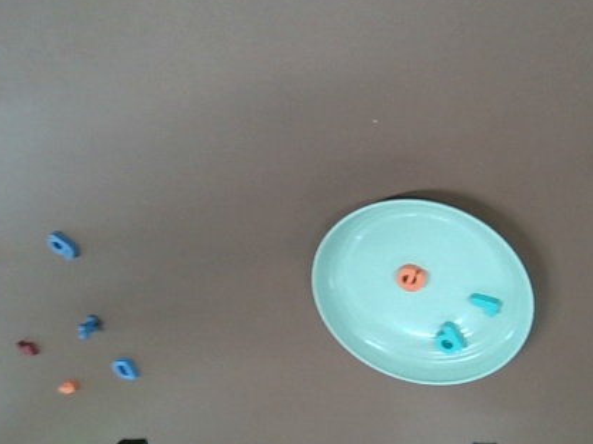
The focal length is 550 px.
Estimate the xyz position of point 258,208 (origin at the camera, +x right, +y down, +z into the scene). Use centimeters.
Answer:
(-3.5, -1.2, 52.8)

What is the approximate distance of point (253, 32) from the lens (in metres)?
0.45

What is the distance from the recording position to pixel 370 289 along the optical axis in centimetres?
51.7

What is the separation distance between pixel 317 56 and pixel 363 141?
75mm

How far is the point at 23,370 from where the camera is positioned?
84.5 centimetres

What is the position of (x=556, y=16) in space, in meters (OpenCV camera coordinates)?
(0.171, -0.136, 0.354)

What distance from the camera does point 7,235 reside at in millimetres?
696

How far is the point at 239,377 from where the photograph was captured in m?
0.66

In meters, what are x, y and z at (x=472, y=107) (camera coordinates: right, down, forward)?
(0.131, -0.085, 0.403)

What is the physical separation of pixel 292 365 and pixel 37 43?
40.5 cm

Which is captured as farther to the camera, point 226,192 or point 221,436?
point 221,436

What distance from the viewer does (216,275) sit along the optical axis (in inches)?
23.34

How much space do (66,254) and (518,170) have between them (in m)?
0.51

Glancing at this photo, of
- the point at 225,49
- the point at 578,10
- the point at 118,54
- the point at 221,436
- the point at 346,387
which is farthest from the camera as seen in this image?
the point at 221,436

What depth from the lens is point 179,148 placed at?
1.740 feet

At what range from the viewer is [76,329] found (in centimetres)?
74.2

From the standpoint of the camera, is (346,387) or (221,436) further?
(221,436)

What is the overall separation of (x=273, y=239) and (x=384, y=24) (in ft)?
0.75

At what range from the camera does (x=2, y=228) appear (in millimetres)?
694

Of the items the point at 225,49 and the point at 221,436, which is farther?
the point at 221,436

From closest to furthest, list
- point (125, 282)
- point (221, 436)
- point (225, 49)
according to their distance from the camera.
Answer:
point (225, 49), point (125, 282), point (221, 436)

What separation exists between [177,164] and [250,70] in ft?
0.42

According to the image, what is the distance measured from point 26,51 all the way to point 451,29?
394 millimetres
